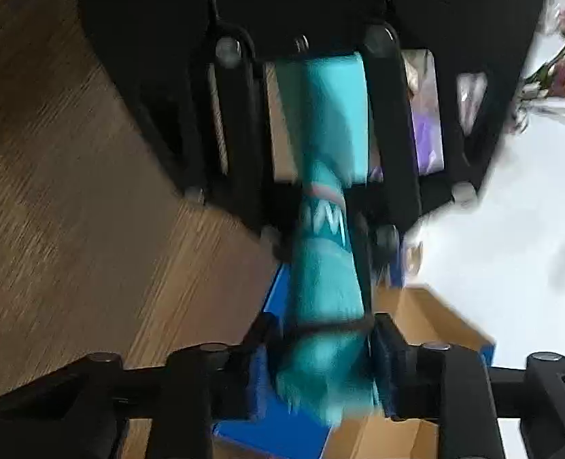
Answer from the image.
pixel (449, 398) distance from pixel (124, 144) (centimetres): 40
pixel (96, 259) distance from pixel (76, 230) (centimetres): 3
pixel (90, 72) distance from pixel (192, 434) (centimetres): 37
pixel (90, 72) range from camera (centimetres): 38
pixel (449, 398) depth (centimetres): 8
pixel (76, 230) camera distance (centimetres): 40
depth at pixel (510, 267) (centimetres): 90
